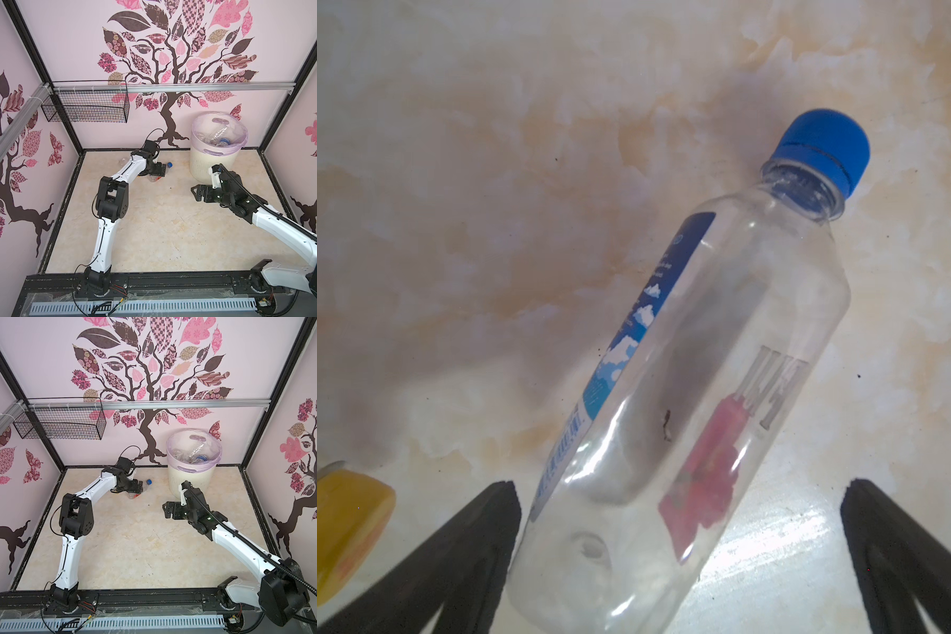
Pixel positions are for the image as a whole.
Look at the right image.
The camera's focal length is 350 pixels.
Seen from the hand camera, aiming at the blue cap seen at x=824, y=146 calls for a shift up.
Moving straight along its axis, the tool tip reaches the level of the blue cap seen at x=824, y=146 after 2.6 in.
The gap from the gripper tips to the yellow cap seen at x=321, y=541 is around 3.7 in.
Relative to the jaws, the side-to-side position of the blue cap seen at x=824, y=146 is 2.0 in to the right.
